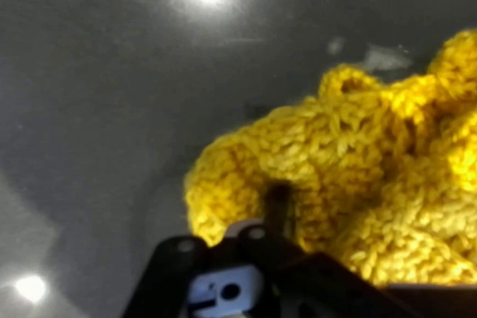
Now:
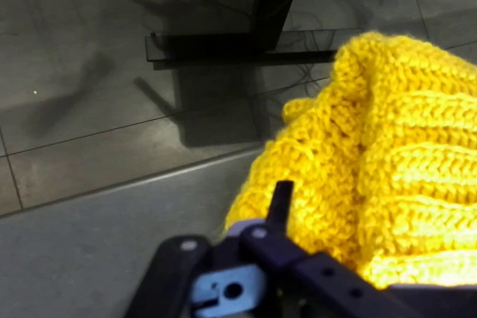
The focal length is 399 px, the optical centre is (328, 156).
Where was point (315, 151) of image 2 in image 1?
moved
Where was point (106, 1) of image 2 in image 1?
out of view
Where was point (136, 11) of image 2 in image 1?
out of view
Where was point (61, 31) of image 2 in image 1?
out of view
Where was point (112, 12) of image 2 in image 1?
out of view
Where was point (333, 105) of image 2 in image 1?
moved
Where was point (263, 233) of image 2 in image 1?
on the gripper
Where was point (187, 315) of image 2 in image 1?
on the gripper
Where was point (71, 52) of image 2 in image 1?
out of view
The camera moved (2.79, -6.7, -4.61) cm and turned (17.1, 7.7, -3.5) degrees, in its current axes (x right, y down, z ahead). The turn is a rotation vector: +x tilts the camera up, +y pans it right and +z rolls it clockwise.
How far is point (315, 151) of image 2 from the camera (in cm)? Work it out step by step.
Match in image 1: it moved, so can't triangulate
Estimated depth: about 18.8 cm
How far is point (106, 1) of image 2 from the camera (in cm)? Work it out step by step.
Match in image 1: out of view, so can't triangulate
Estimated depth: about 103.1 cm
